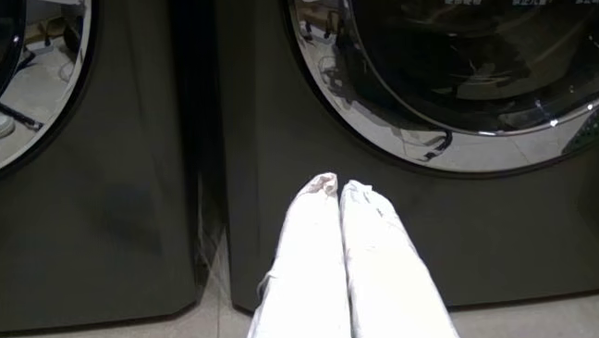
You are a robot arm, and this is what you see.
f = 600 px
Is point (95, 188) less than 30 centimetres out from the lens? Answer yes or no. No.
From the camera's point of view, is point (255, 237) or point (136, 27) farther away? point (255, 237)
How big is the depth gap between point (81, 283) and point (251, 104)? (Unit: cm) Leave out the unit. 13.3
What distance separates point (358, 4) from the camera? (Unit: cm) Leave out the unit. 66.4
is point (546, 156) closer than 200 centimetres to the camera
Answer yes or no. Yes.
